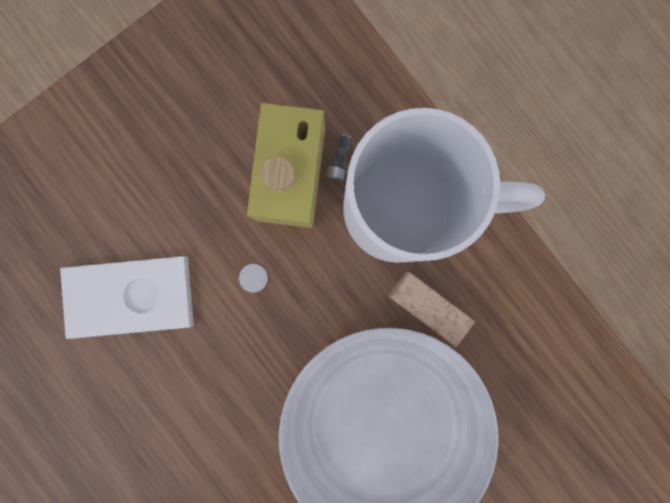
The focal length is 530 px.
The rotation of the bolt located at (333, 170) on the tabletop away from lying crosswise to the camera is 74°.
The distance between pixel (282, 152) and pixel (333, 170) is 0.04 m.
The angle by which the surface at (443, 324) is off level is 0°.
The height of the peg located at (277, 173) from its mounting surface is 0.01 m.
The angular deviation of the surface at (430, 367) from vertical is 56°.
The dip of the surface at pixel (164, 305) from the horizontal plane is 0°.
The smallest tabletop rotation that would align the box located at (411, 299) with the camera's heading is 54°.
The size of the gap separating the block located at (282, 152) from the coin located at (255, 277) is 0.03 m.
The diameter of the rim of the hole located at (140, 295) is 0.02 m.
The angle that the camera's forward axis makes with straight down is 2°.
